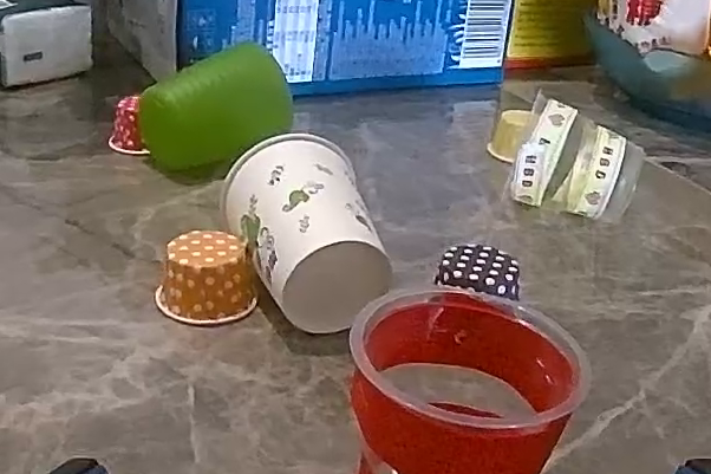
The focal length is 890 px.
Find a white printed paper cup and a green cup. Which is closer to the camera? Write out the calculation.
White printed paper cup: pixel (305, 227), depth ≈ 37.7 cm
Green cup: pixel (220, 106), depth ≈ 52.5 cm
Comparison: 37.7 < 52.5
Closer to the camera: white printed paper cup
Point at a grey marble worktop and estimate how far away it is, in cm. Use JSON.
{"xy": [13, 351], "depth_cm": 35.7}
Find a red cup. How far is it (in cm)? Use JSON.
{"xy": [458, 434], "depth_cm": 24.1}
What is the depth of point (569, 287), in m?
0.458
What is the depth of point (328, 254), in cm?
37.1
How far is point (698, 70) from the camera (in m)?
0.660
